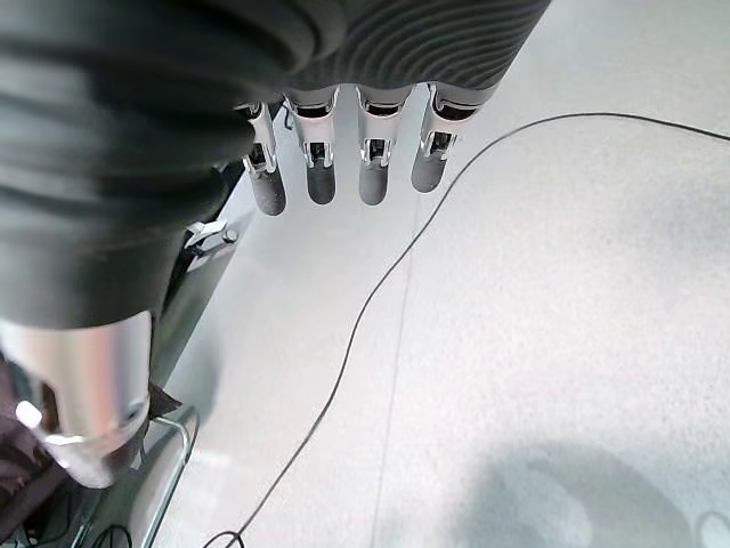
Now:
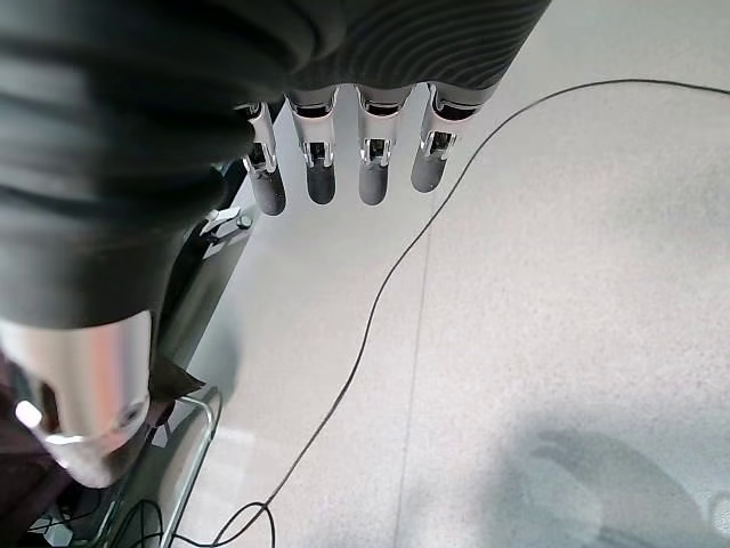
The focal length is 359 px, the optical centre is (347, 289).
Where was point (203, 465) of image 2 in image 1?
[176, 489]
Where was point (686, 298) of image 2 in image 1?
[655, 330]
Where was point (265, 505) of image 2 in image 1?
[237, 534]
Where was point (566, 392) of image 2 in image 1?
[539, 422]
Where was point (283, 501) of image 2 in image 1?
[256, 531]
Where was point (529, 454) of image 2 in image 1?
[502, 486]
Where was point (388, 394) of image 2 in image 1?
[365, 419]
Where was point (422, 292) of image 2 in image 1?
[401, 315]
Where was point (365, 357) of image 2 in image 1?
[344, 381]
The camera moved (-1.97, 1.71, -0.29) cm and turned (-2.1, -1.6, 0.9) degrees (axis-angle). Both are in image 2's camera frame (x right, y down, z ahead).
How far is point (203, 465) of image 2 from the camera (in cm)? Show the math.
Match in image 1: (176, 489)
Lens distortion: small
Without the rotation = (176, 489) rotated by (2.1, 1.6, -0.9) degrees = (194, 472)
Shift in x = 194 - 203 = -9 px, too small to triangulate
Depth ~ 84.4 cm
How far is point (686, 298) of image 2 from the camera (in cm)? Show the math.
Match in image 1: (655, 330)
Lens distortion: small
Without the rotation = (655, 330) rotated by (2.1, 1.6, -0.9) degrees = (672, 313)
Shift in y = 313 - 298 = 15 px
Pixels from centre = 313 - 289 = 24 px
Depth = (focal length * move down - pixels from centre * move ahead) / shift = (359 * 1.71 - 24 * (-0.29)) / 15 = (613.89 - (-6.96)) / 15 = 620.85 / 15 = 41.4 cm
